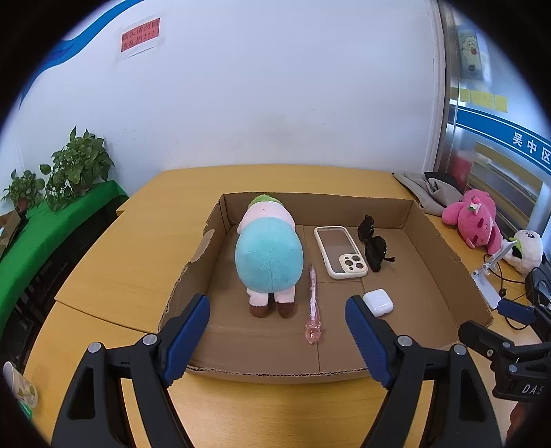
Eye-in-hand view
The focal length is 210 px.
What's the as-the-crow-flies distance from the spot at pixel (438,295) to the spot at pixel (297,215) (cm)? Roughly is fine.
34
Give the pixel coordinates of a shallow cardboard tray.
(448,255)
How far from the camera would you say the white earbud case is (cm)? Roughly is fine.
28
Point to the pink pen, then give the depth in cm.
(313,303), 29 cm
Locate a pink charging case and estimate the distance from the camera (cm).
Not in this picture.
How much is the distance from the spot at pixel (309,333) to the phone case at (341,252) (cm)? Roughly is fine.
18
